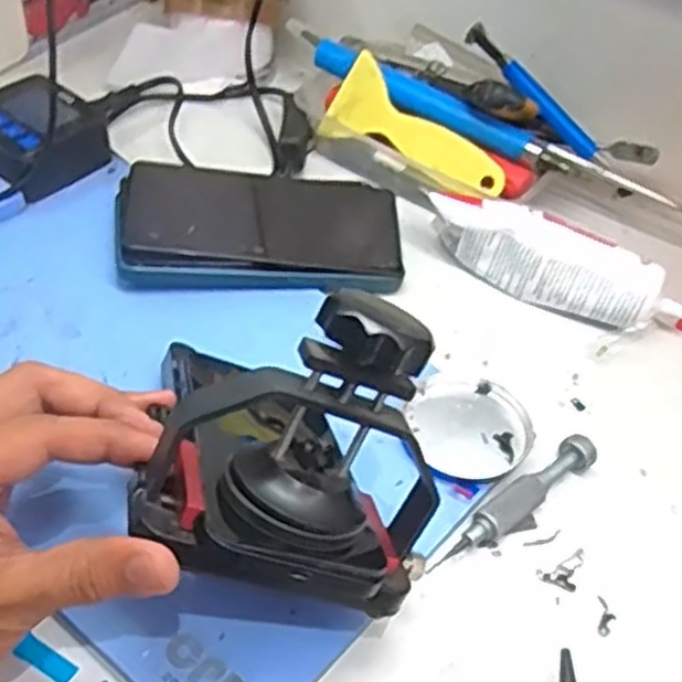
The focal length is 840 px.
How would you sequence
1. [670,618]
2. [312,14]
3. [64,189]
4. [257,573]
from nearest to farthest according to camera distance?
[257,573] → [670,618] → [64,189] → [312,14]

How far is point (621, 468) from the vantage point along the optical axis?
419 mm

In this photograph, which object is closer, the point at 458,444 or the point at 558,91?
the point at 458,444

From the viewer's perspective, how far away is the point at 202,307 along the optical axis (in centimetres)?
46.6

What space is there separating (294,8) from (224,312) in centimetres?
27.7

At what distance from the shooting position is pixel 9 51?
1.962 feet

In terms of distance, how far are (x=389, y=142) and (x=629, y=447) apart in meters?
0.247

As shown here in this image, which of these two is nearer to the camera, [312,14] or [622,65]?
[622,65]

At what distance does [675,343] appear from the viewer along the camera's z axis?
1.584 ft

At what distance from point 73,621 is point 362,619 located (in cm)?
11.8

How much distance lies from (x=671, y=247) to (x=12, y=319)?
40.6 cm

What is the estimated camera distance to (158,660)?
31.7 cm

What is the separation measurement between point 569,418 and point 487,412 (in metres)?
0.050

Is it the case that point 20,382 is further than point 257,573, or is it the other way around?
point 20,382

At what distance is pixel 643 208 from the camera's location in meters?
0.566

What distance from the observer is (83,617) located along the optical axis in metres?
0.326

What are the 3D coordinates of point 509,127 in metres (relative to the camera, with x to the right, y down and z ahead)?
(0.101, -0.127, 0.530)

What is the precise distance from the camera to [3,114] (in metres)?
0.504

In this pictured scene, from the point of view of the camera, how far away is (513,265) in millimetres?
488

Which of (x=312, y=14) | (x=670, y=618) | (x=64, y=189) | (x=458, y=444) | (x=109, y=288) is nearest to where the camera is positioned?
(x=670, y=618)

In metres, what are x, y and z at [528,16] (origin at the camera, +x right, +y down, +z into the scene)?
(0.115, -0.199, 0.553)

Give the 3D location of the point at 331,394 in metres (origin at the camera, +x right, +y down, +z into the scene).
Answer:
(-0.003, 0.019, 0.293)

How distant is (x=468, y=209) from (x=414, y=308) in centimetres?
6.2
